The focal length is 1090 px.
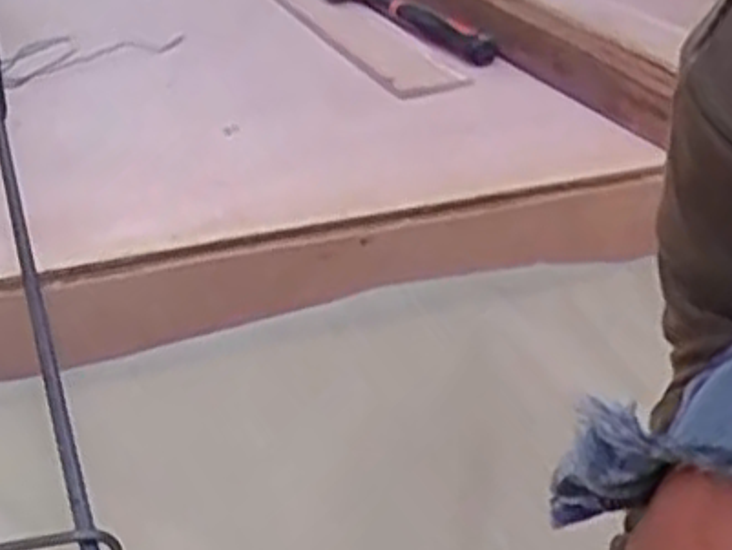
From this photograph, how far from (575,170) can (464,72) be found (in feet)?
0.853

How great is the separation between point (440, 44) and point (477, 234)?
41.1 centimetres

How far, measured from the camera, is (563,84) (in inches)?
51.42

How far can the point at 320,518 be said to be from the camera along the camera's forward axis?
744 mm

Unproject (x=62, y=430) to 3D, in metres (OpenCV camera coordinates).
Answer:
(-0.199, 0.102, 0.700)

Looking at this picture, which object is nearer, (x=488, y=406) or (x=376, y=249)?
(x=488, y=406)

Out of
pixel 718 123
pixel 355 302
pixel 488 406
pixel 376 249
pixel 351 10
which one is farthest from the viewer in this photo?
pixel 351 10

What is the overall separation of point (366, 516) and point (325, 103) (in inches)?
29.83

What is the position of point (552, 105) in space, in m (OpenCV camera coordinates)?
(0.211, -0.194, 1.289)

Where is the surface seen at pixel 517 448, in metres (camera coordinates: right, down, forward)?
(0.109, 0.126, 0.809)

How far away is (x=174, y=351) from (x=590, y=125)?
58.8 cm

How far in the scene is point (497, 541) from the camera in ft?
2.355

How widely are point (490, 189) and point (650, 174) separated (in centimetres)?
17.7

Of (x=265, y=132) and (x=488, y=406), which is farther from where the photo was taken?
(x=265, y=132)

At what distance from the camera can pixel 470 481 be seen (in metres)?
0.774

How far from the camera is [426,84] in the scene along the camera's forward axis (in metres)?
1.369

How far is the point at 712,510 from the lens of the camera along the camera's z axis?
228mm

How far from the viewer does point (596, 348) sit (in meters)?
0.924

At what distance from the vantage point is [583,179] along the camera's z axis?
1.178 m

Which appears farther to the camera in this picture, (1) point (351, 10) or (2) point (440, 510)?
(1) point (351, 10)

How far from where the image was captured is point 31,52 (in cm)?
138.5

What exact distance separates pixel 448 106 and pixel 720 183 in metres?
1.016

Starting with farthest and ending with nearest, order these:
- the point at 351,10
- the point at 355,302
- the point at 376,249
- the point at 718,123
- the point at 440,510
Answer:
the point at 351,10
the point at 376,249
the point at 355,302
the point at 440,510
the point at 718,123
